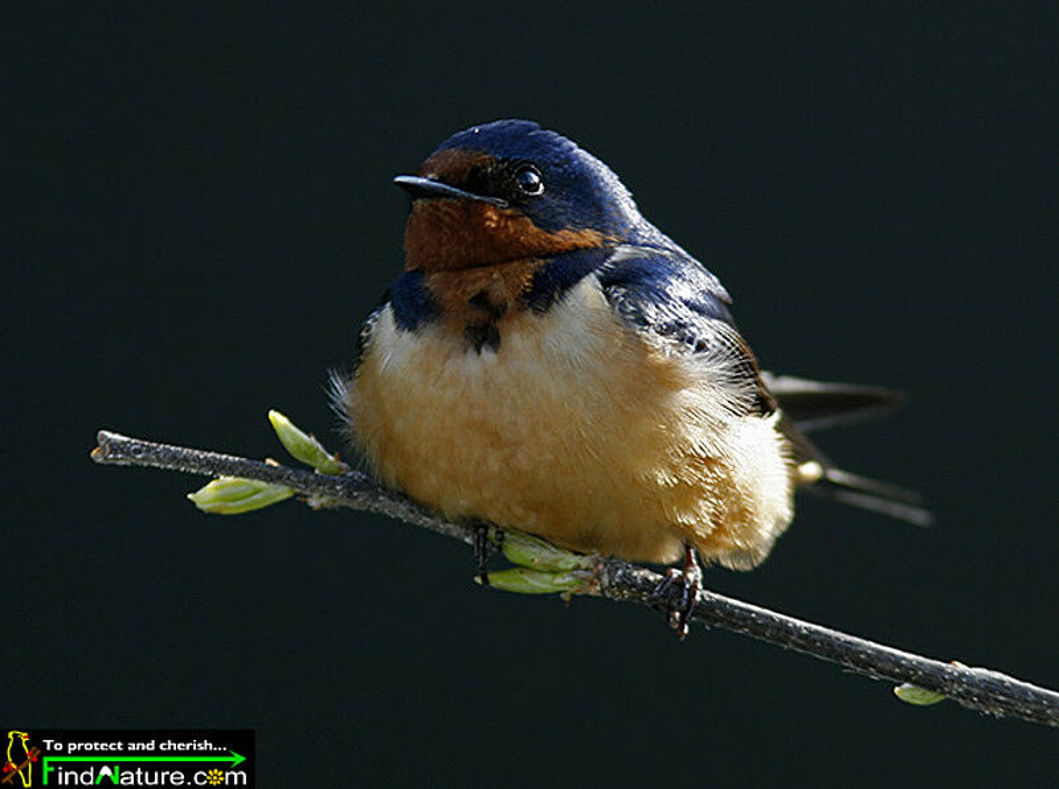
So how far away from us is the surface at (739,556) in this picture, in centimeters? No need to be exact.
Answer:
30 cm
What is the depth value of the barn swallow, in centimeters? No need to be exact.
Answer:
27 cm
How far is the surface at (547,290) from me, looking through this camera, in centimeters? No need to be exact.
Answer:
27 cm
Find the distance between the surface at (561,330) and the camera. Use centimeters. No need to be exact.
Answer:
27 cm
